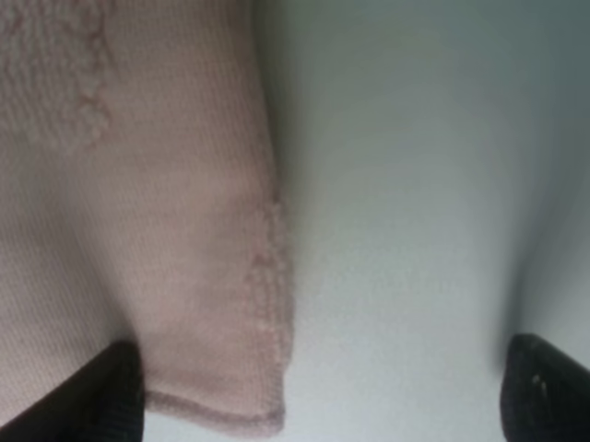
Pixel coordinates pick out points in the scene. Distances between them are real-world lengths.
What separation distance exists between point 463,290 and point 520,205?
0.067ft

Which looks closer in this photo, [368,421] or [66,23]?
[66,23]

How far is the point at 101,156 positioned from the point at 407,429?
8.9 cm

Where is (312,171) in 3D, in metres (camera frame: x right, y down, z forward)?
(0.004, -0.009, 0.107)

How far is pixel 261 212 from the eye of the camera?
10.6 cm

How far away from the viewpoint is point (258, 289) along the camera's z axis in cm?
11.2

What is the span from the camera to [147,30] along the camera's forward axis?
3.66 inches

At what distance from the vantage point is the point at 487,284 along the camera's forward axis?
0.114 meters

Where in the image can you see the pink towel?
(157, 230)

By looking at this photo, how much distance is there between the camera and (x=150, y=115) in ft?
0.323

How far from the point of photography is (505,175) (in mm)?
106

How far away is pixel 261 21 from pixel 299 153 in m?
0.024

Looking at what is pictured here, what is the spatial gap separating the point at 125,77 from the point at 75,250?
0.126 feet

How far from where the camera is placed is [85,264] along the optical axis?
0.114 metres

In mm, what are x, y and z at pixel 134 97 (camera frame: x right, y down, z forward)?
(-28, -21, 97)

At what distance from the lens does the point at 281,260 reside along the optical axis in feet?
0.362
